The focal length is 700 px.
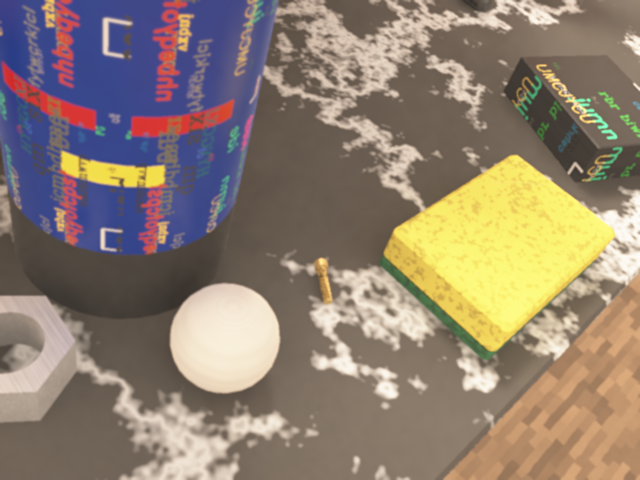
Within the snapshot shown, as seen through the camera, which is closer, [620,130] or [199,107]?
[199,107]

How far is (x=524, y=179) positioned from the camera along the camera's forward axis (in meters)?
0.357

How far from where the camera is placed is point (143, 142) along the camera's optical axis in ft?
0.692

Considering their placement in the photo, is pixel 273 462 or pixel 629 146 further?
pixel 629 146

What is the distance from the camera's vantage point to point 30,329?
9.90 inches

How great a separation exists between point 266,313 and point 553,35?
37.9 cm

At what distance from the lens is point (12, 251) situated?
0.286 metres

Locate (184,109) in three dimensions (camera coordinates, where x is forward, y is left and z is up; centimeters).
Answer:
(20.7, 4.0, 3.8)

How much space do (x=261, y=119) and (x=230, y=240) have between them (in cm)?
9.0

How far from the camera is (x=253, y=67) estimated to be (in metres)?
0.219

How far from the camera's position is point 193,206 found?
0.244 m

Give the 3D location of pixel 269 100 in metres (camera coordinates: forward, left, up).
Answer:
(0.391, 0.028, 0.078)

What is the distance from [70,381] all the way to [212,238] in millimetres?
73

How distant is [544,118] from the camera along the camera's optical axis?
42.3cm

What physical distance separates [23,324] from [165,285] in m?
0.052

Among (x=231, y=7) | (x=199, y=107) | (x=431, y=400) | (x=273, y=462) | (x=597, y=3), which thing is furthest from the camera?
(x=597, y=3)

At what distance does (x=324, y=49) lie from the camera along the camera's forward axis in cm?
43.8
